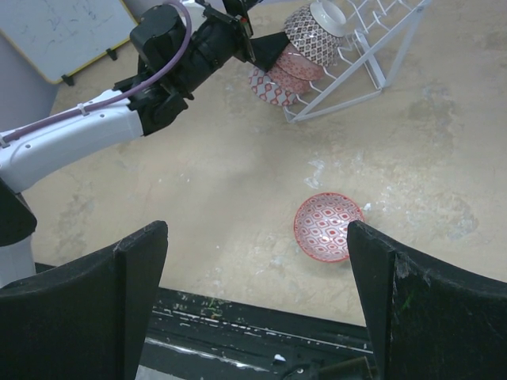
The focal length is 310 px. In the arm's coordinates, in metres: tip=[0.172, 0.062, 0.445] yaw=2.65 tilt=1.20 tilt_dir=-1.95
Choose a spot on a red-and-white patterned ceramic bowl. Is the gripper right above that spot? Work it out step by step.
Red-and-white patterned ceramic bowl: at (322, 218)
Going straight down, the gripper lands at: (324, 272)
Error right in the picture: about 0.005 m
Error up in the picture: about 0.093 m
Picture right, in the arm's axes = (cos(yaw), sin(yaw)) = (cos(2.65), sin(2.65)) = (-0.882, 0.472)
Picture up, in the arm's axes = (-sin(yaw), cos(yaw)) = (-0.472, -0.882)
Move = error right * picture right + error up * picture up = 0.005 * (-0.882, 0.472) + 0.093 * (-0.472, -0.882) = (-0.048, -0.080) m
Goal = tip + move = (0.172, 0.062) + (-0.048, -0.080) = (0.124, -0.018) m
Distance to move = sqrt((-0.048)^2 + (-0.080)^2) = 0.093 m
Lined up (within 0.02 m)? 0.093 >= 0.02, so no
